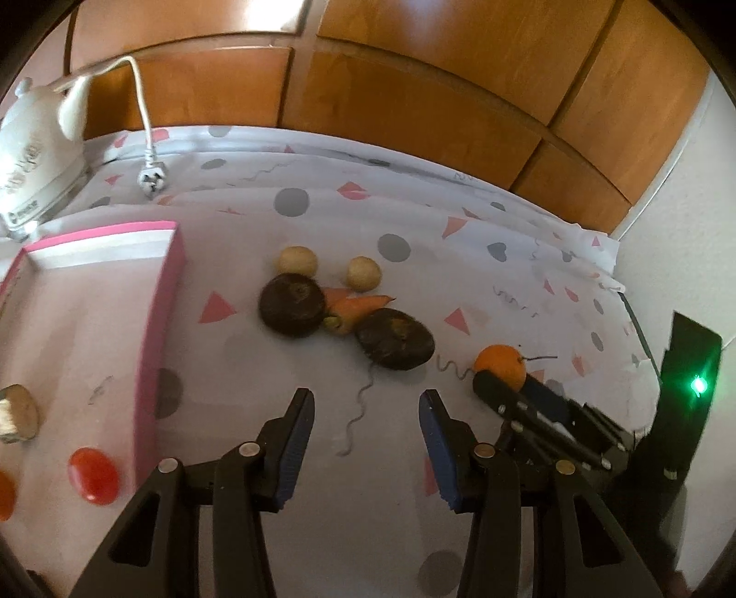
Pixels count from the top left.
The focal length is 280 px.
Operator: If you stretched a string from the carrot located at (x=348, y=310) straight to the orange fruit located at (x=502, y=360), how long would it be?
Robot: ~110mm
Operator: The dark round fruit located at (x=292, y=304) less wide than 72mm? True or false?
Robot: True.
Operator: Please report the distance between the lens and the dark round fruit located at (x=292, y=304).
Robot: Maybe 160mm.
